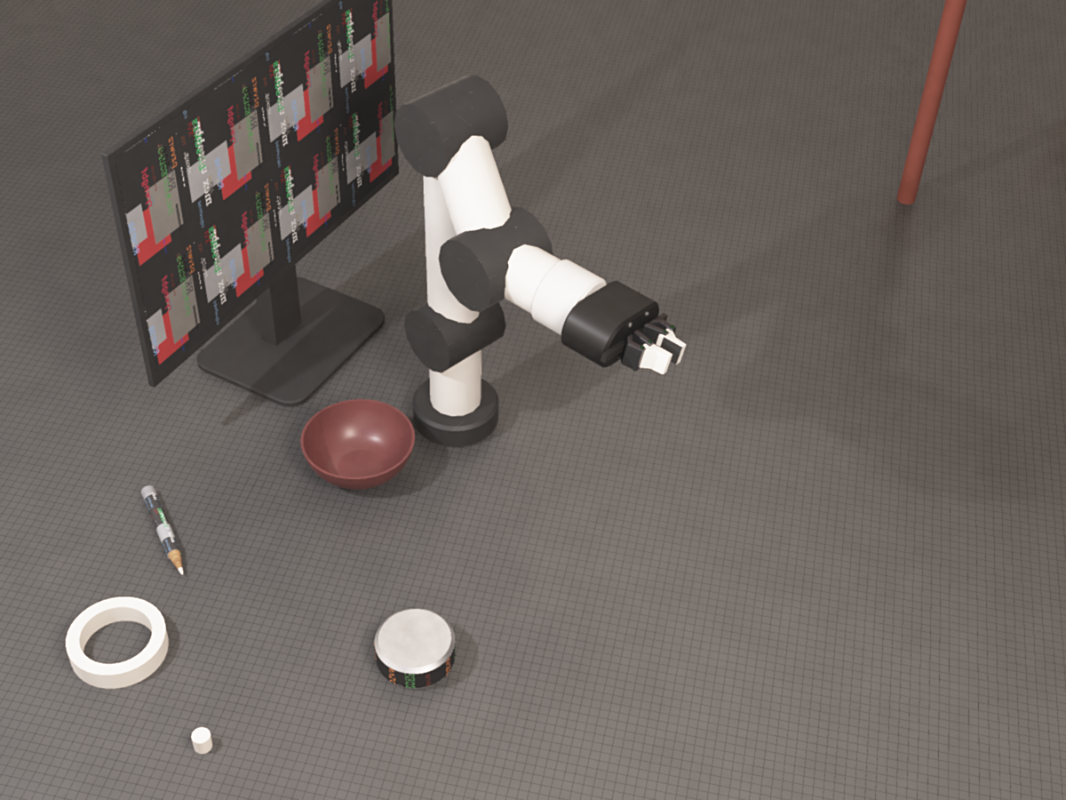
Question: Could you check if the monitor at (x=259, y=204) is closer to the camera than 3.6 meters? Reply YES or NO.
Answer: YES

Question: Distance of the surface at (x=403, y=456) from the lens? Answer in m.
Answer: Depth: 1.72 meters.

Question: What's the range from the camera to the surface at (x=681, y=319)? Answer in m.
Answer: Close to 1.96 meters.

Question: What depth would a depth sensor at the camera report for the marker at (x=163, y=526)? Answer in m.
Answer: The depth is 1.64 meters.

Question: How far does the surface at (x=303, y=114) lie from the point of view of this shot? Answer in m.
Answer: I'd say 1.72 meters.

